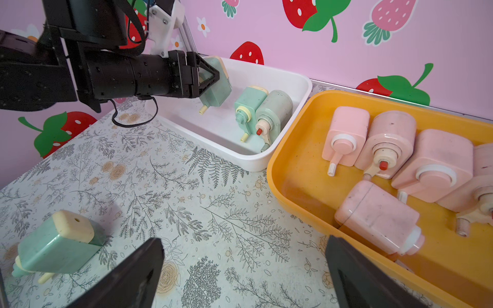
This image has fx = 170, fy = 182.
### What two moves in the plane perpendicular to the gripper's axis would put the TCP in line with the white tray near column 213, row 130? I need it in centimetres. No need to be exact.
left: 8 centimetres / down: 6 centimetres

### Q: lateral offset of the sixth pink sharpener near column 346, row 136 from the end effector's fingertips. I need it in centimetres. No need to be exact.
right: 16 centimetres

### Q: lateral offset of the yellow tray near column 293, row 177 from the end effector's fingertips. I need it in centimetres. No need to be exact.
right: 9 centimetres

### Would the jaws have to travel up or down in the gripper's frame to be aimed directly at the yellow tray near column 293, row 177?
down

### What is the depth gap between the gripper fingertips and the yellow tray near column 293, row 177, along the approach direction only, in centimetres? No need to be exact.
about 21 centimetres

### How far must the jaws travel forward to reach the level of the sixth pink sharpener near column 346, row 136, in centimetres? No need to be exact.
about 19 centimetres

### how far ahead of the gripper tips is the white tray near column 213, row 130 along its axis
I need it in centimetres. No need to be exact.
about 35 centimetres

